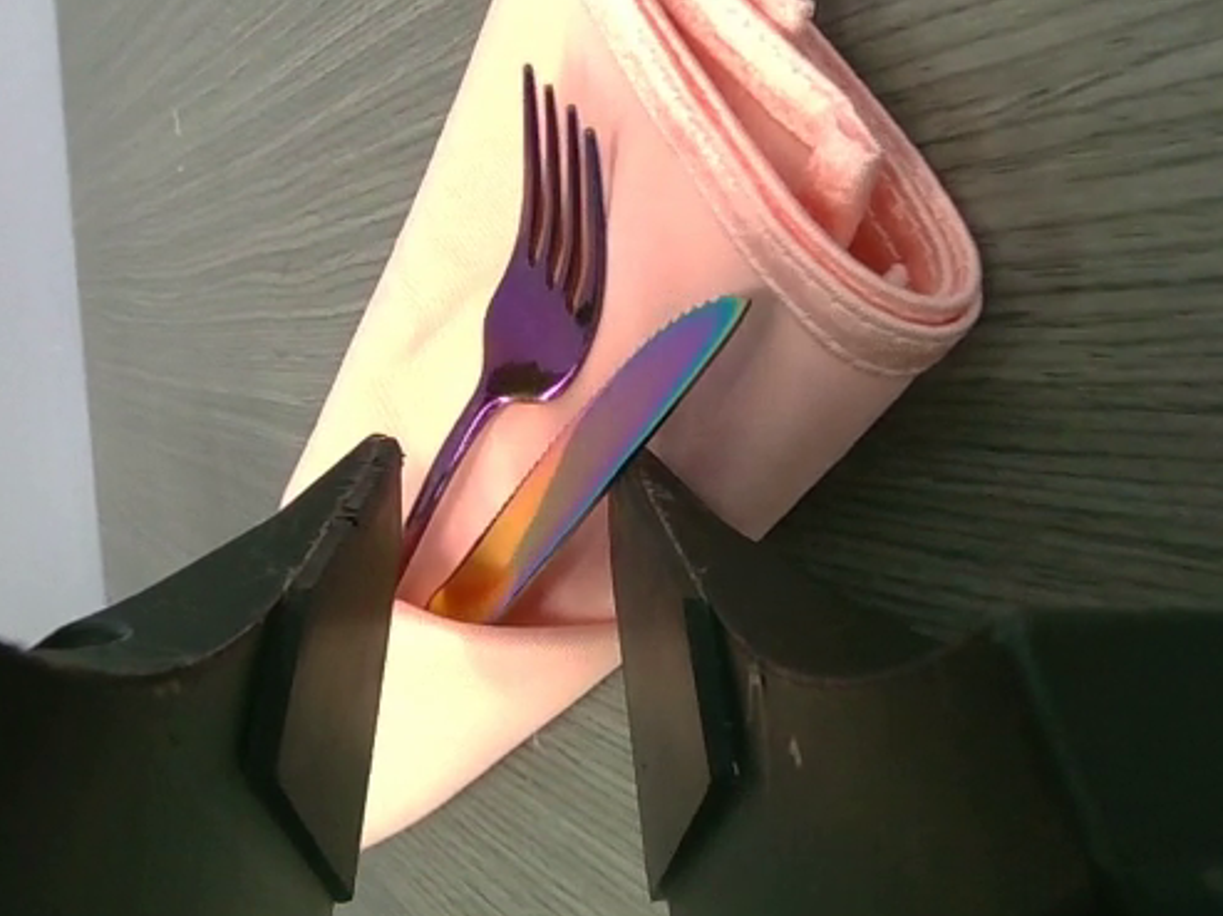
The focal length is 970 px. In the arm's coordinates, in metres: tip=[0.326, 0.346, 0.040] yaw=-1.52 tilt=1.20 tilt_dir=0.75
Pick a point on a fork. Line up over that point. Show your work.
Fork: pixel (544, 309)
Spot straight below the gripper: (552, 467)
Offset right in the picture ≈ -0.003 m
Offset up in the picture ≈ 0.025 m
Picture right, in the arm's axes = (cos(yaw), sin(yaw)) = (cos(-1.52), sin(-1.52)) = (0.051, -0.999)
Picture up, in the arm's axes = (-sin(yaw), cos(yaw)) = (0.999, 0.051)
Move = offset right * picture right + offset up * picture up = -0.003 * (0.051, -0.999) + 0.025 * (0.999, 0.051) = (0.025, 0.004) m
New position = tip + move = (0.326, 0.346) + (0.025, 0.004) = (0.351, 0.350) m
Length of the move = sqrt(0.025^2 + 0.004^2) = 0.025 m
Already lined up (within 0.02 m)? 0.025 >= 0.02, so no
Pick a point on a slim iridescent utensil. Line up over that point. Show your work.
Slim iridescent utensil: pixel (616, 425)
Spot straight below the gripper: (552, 467)
Offset right in the picture ≈ 0.018 m
Offset up in the picture ≈ 0.009 m
Picture right, in the arm's axes = (cos(yaw), sin(yaw)) = (cos(-1.52), sin(-1.52)) = (0.051, -0.999)
Picture up, in the arm's axes = (-sin(yaw), cos(yaw)) = (0.999, 0.051)
Move = offset right * picture right + offset up * picture up = 0.018 * (0.051, -0.999) + 0.009 * (0.999, 0.051) = (0.010, -0.018) m
New position = tip + move = (0.326, 0.346) + (0.010, -0.018) = (0.336, 0.328) m
Length of the move = sqrt(0.010^2 + (-0.018)^2) = 0.021 m
Already lined up (within 0.02 m)? 0.021 >= 0.02, so no
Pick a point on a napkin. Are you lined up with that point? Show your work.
Napkin: pixel (765, 182)
Spot straight below the gripper: (552, 467)
Offset right in the picture ≈ 0.051 m
Offset up in the picture ≈ 0.039 m
Picture right, in the arm's axes = (cos(yaw), sin(yaw)) = (cos(-1.52), sin(-1.52)) = (0.051, -0.999)
Picture up, in the arm's axes = (-sin(yaw), cos(yaw)) = (0.999, 0.051)
Move = offset right * picture right + offset up * picture up = 0.051 * (0.051, -0.999) + 0.039 * (0.999, 0.051) = (0.042, -0.049) m
New position = tip + move = (0.326, 0.346) + (0.042, -0.049) = (0.368, 0.297) m
Length of the move = sqrt(0.042^2 + (-0.049)^2) = 0.065 m
Lined up (within 0.02 m)? 0.065 >= 0.02, so no
